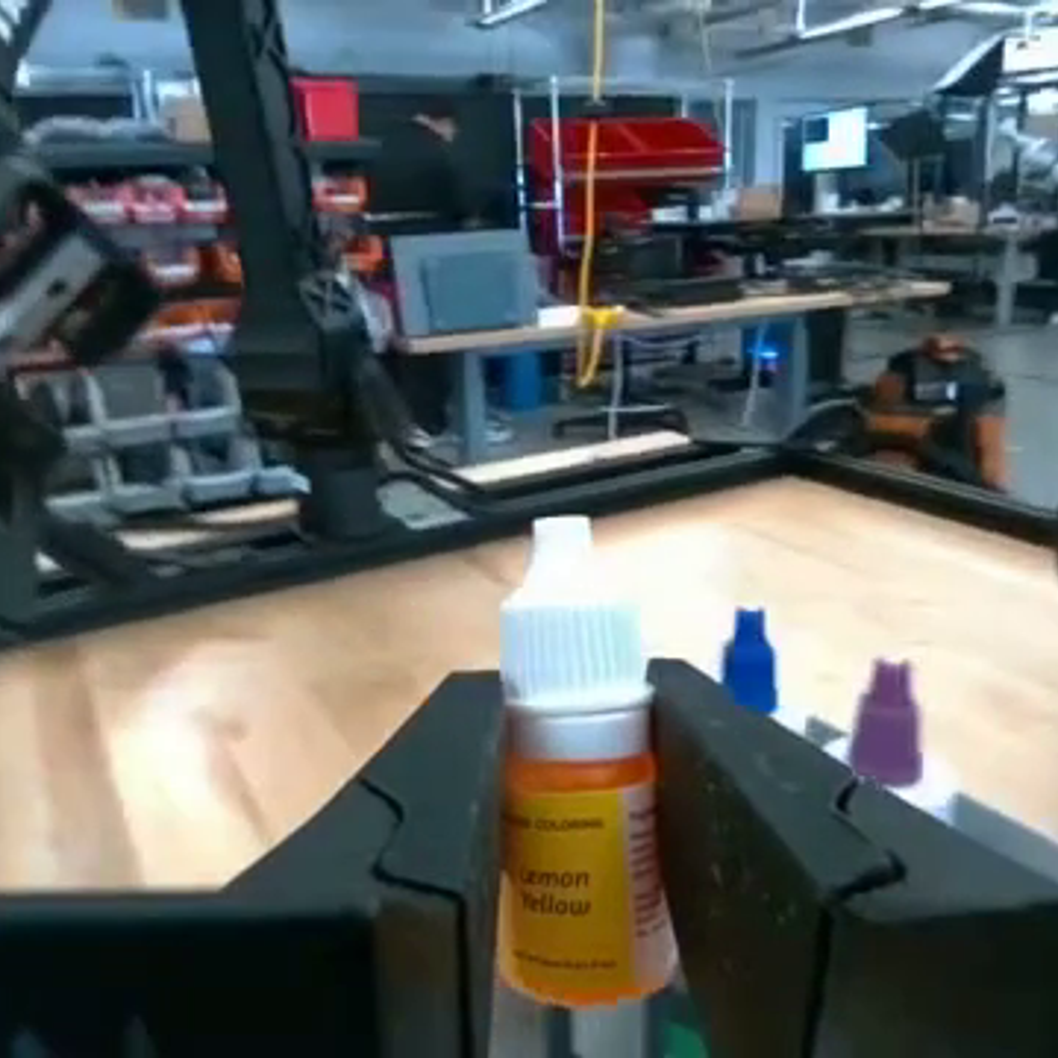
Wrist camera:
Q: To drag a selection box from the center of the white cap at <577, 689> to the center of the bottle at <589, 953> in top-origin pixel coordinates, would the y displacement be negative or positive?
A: Positive.
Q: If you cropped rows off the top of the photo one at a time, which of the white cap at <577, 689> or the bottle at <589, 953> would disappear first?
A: The white cap.
